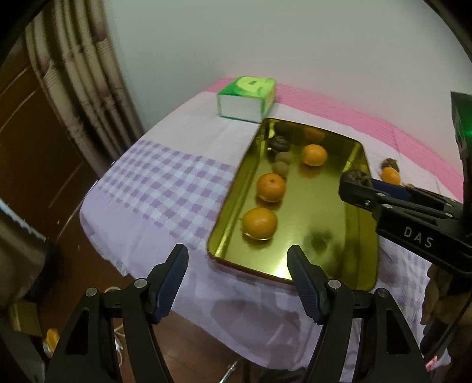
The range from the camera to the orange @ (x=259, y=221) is 18.8 centimeters.
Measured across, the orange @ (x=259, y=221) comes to 3.8 centimeters.
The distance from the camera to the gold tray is 20.7 centimeters.
